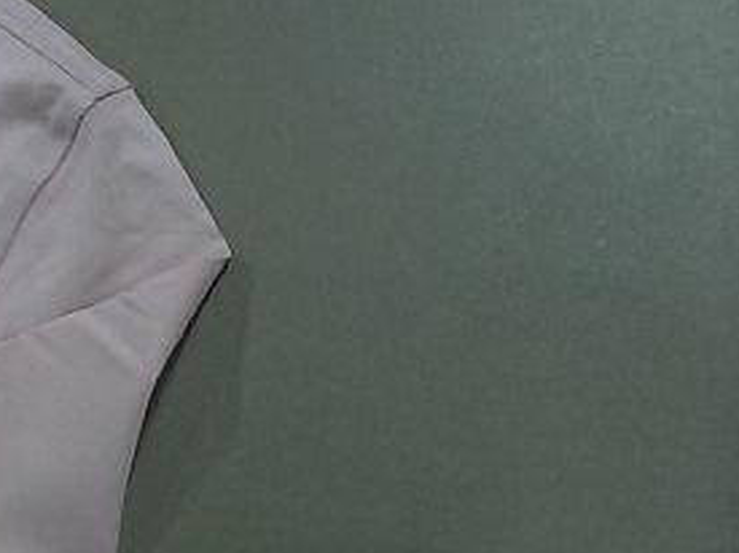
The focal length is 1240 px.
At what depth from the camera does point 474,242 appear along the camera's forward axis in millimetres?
355

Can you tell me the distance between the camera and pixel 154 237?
0.36 meters

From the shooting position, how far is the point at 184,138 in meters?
0.37

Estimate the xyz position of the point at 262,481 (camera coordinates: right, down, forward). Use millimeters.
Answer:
(-29, 56, 347)

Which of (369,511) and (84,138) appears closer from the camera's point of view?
(369,511)

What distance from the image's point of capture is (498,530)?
0.34 metres

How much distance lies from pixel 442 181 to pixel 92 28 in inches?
4.65

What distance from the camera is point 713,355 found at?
34.5cm

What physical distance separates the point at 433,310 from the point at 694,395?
0.244 feet

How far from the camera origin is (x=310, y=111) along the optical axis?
14.42 inches

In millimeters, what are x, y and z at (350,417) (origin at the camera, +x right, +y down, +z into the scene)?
(-5, 39, 348)

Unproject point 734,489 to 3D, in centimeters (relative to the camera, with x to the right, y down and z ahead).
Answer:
(9.7, 5.6, 33.8)

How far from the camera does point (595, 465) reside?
341 mm

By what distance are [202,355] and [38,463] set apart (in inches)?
2.12

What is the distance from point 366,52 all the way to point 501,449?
0.12 meters

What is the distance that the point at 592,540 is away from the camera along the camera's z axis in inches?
13.30

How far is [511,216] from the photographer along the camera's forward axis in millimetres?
356

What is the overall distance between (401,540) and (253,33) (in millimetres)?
154

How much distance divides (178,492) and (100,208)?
85mm

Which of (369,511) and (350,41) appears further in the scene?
(350,41)
